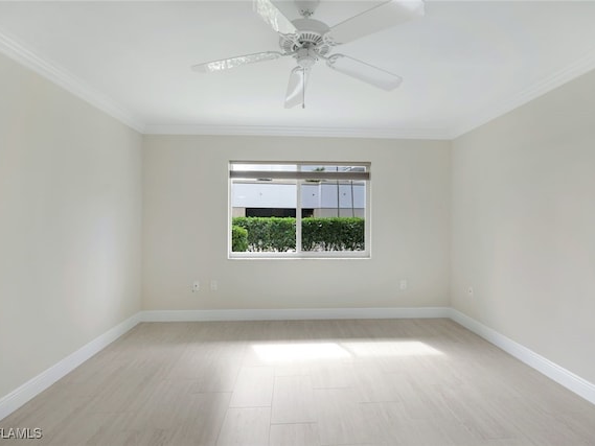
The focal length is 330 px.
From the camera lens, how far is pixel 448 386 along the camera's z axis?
2440 millimetres

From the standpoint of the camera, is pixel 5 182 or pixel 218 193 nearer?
pixel 5 182

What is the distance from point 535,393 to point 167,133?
4.34 metres

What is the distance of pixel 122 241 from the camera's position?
357cm

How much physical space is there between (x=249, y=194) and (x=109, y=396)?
2.58 metres

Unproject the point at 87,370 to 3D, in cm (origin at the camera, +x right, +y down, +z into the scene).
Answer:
(-173, 121, 275)

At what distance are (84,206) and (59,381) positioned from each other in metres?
1.40

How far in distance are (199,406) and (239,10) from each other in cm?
243

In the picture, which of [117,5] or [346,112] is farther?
[346,112]

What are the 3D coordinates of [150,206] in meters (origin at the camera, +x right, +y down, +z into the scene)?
(-1.77, -0.20, 4.01)

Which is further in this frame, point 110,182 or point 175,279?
point 175,279

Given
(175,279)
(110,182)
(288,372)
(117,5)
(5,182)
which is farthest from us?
(175,279)

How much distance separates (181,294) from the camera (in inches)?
158

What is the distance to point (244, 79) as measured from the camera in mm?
2640

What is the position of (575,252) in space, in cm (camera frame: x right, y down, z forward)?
(200, 21, 233)

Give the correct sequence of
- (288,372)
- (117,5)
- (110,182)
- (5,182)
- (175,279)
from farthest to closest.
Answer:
1. (175,279)
2. (110,182)
3. (288,372)
4. (5,182)
5. (117,5)

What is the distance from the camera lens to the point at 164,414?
213cm

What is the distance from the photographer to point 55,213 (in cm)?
254

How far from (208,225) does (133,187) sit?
93 centimetres

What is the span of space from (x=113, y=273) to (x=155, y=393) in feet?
4.89

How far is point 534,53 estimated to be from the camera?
7.16 ft

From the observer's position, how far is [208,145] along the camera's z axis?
4043mm

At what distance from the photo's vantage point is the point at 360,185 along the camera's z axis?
431 cm
